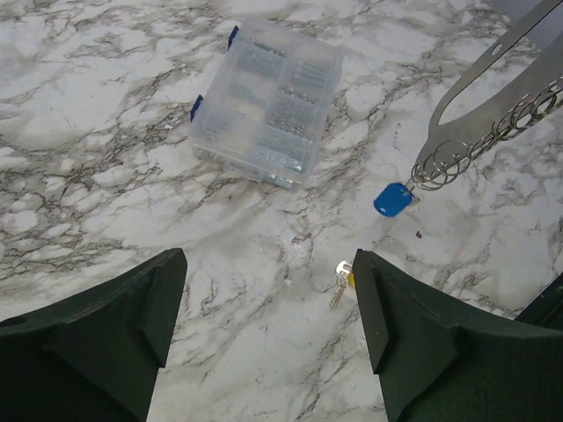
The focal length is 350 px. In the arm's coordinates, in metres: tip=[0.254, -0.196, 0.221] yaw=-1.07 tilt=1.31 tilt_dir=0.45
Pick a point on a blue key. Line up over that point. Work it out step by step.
Blue key: pixel (396, 197)
Spot straight below the gripper: (236, 322)
Gap right in the image ~ 0.156 m
Gap up in the image ~ 0.122 m
Image right, in the arm's axes = (cos(yaw), sin(yaw)) = (cos(-1.07), sin(-1.07)) = (0.480, -0.877)
Image up, in the arm's axes = (-sin(yaw), cos(yaw)) = (0.877, 0.480)
Move = gap right * image right + gap up * image up = 0.156 * (0.480, -0.877) + 0.122 * (0.877, 0.480) = (0.182, -0.078) m
Target = tip + move = (0.254, -0.196) + (0.182, -0.078) = (0.436, -0.274) m
Distance to move = sqrt(0.182**2 + (-0.078)**2) = 0.198 m
Lined up already (within 0.02 m)? 0.198 >= 0.02, so no
